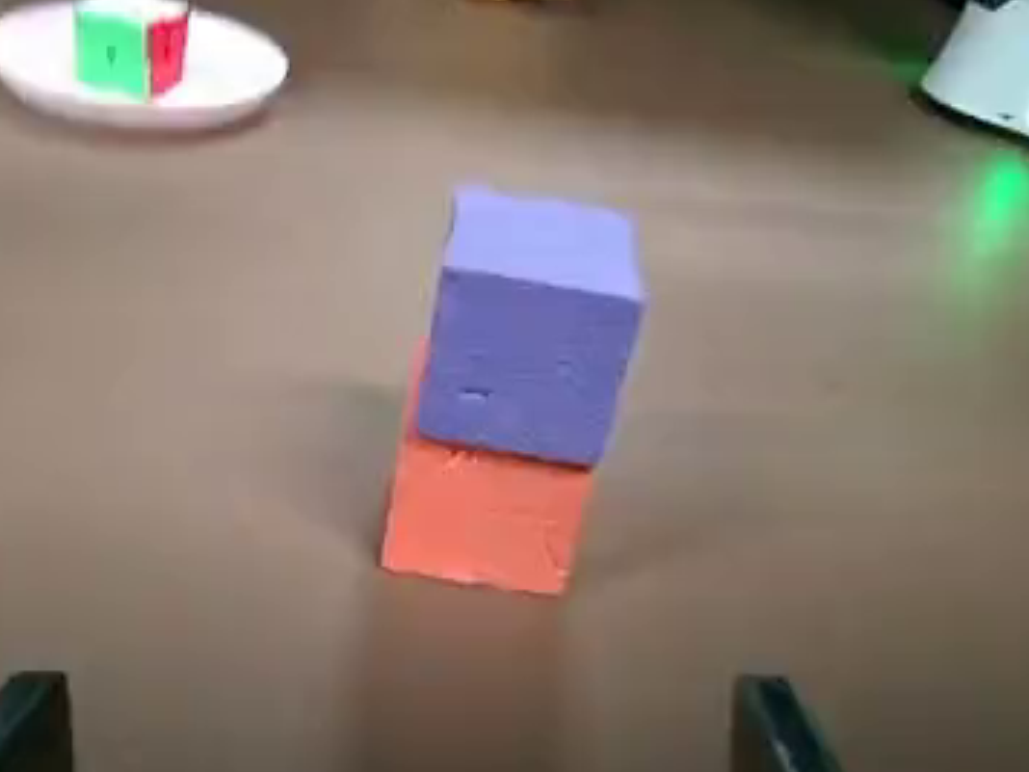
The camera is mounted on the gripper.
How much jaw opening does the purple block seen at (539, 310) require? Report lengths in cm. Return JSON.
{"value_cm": 5.9}
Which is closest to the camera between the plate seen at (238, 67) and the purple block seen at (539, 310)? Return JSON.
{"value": "purple block"}
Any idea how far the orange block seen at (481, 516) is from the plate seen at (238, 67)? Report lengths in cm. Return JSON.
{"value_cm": 45.2}
